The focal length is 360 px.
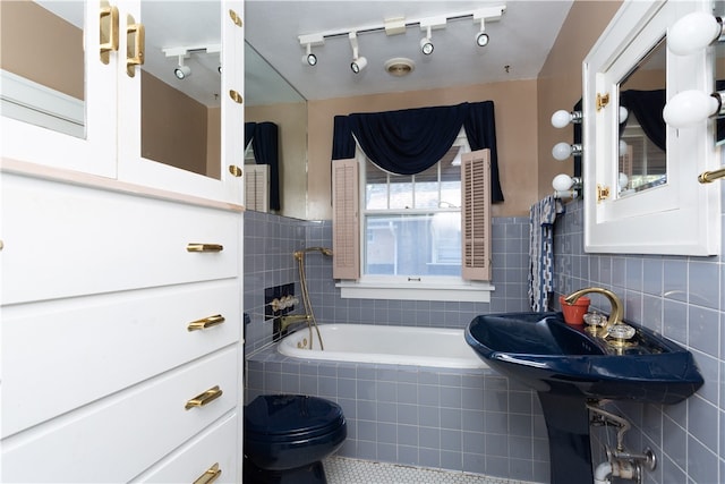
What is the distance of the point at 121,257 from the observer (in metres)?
0.75

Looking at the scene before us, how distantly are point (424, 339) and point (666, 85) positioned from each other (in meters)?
2.20

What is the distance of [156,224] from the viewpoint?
84 centimetres

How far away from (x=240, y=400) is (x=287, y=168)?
7.32 ft

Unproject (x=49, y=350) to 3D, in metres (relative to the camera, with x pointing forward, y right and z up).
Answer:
(0.62, -0.54, -0.19)

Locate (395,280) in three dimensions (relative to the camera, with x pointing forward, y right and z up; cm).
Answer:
(307, 29, -33)

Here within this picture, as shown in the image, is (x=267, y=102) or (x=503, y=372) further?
(x=267, y=102)

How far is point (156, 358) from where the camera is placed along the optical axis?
836 mm

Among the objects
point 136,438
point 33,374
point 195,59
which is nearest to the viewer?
point 33,374

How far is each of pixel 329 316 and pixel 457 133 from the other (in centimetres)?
188

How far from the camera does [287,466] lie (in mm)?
1473

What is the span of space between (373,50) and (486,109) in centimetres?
102

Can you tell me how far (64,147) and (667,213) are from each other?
147 centimetres

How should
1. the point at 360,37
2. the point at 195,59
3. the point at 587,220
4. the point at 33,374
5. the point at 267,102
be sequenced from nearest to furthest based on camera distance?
the point at 33,374 → the point at 195,59 → the point at 587,220 → the point at 360,37 → the point at 267,102

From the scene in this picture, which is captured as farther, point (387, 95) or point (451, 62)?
point (387, 95)

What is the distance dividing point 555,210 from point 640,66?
93 centimetres

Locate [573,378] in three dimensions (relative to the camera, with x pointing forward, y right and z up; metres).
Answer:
(0.94, 0.55, -0.36)

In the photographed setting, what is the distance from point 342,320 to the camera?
123 inches

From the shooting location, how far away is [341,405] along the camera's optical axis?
2023 mm

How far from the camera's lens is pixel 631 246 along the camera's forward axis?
1226 millimetres

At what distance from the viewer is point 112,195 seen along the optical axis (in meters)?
0.74

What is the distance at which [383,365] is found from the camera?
2.01m

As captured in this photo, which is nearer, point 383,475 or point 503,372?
point 503,372
